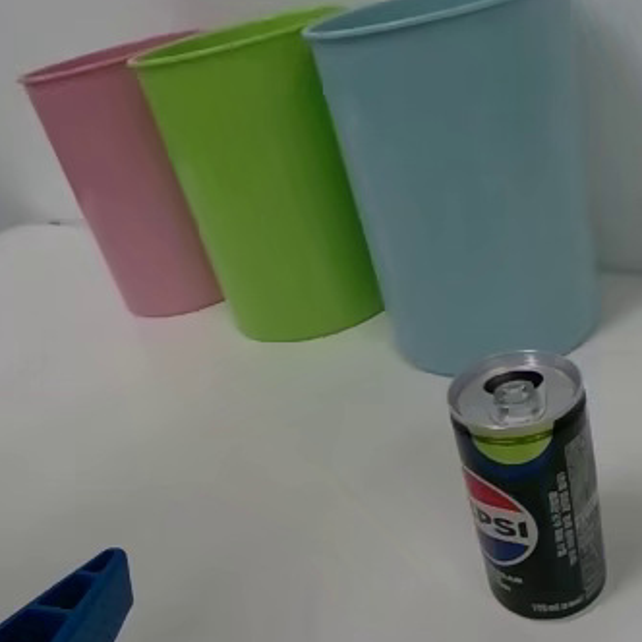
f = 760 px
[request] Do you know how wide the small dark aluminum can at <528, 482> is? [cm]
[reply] about 5.1 cm
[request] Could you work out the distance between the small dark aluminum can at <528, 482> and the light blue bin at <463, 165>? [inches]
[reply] about 8.2 in
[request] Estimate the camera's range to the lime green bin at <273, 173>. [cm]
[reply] about 52.5 cm
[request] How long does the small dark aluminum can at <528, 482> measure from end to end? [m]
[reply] about 0.113 m
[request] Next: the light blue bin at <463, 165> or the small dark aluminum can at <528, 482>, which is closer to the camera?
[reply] the small dark aluminum can
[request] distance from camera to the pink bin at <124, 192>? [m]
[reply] about 0.633 m
